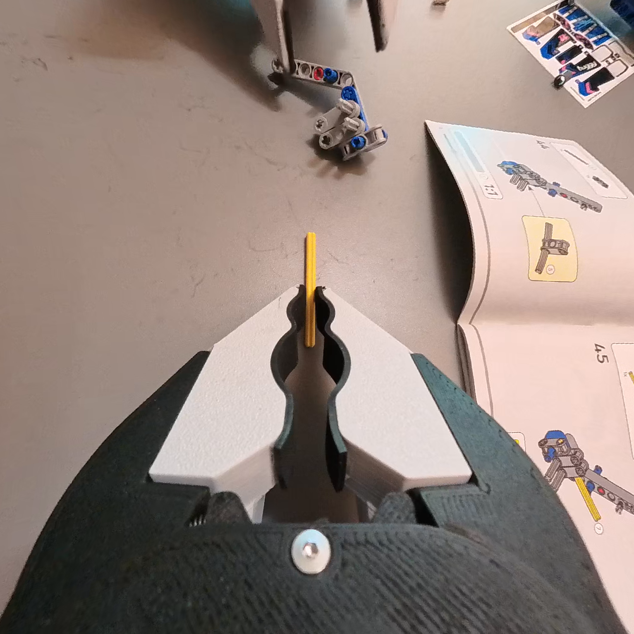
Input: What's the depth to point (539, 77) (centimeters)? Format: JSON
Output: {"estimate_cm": 23.0}
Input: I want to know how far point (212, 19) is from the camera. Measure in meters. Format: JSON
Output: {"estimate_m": 0.191}
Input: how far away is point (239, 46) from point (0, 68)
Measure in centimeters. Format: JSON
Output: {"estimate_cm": 11.7}
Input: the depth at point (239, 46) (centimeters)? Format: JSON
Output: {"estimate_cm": 18.9}
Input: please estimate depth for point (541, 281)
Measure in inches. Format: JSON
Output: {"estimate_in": 6.2}
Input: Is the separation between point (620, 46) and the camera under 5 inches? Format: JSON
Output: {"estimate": false}
